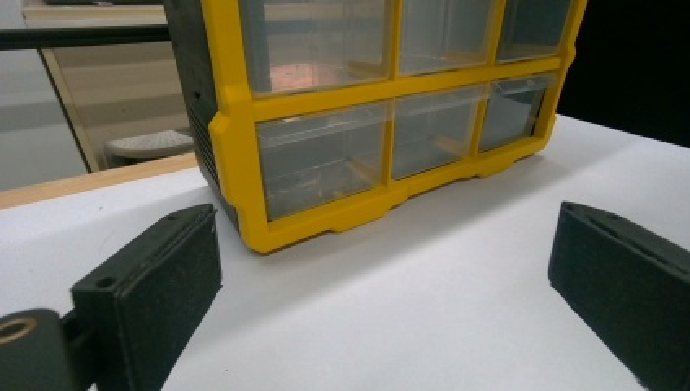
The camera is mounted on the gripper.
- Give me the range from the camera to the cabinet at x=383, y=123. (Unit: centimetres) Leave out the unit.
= 29.5
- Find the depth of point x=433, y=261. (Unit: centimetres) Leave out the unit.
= 27.6
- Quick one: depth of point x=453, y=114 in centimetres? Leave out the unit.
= 34.5
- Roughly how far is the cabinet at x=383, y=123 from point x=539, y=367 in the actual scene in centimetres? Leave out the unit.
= 20.1
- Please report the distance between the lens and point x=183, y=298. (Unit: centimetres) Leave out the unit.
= 7.7
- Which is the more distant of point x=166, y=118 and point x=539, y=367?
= point x=166, y=118
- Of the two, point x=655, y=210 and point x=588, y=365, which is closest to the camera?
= point x=588, y=365
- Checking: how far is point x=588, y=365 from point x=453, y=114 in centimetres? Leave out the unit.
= 23.1
